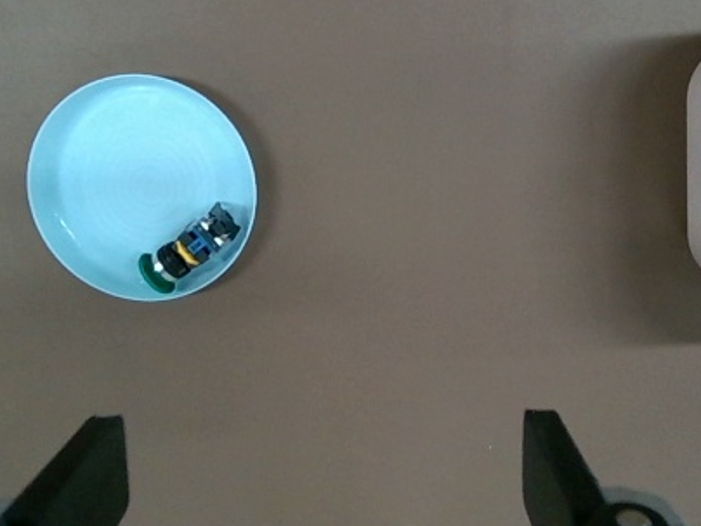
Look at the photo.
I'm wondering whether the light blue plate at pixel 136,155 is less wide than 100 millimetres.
no

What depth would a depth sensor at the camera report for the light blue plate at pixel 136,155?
Somewhere near 546 millimetres.

